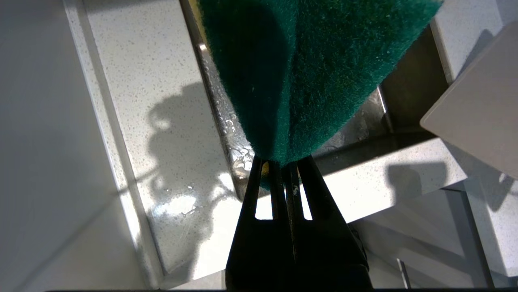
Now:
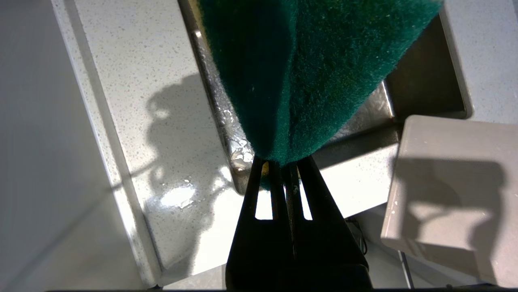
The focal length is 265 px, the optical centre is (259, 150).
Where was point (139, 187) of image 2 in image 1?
[144, 192]
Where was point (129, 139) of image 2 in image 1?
[135, 147]
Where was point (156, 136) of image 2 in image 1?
[162, 143]
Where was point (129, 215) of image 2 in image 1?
[134, 219]
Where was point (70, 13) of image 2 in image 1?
[83, 29]
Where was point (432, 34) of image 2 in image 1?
[428, 47]
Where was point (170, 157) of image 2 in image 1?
[174, 164]
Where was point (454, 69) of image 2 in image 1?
[448, 82]
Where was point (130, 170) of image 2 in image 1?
[136, 176]
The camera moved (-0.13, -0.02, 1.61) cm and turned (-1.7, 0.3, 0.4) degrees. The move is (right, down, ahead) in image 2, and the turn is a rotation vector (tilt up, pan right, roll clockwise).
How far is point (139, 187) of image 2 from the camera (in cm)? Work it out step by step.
Same point in image 1: (144, 192)
Lens distortion: small
Without the rotation = (144, 192) rotated by (1.7, -0.3, -0.4) degrees = (143, 185)
Shift in x = 143 - 139 = 4 px, too small to triangulate
Estimated depth ~ 35.2 cm
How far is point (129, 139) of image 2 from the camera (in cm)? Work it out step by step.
Same point in image 1: (135, 147)
Lens distortion: small
Without the rotation = (135, 147) rotated by (1.7, -0.3, -0.4) degrees = (133, 140)
Shift in x = 133 - 129 = 4 px, too small to triangulate
Estimated depth ~ 34.6 cm
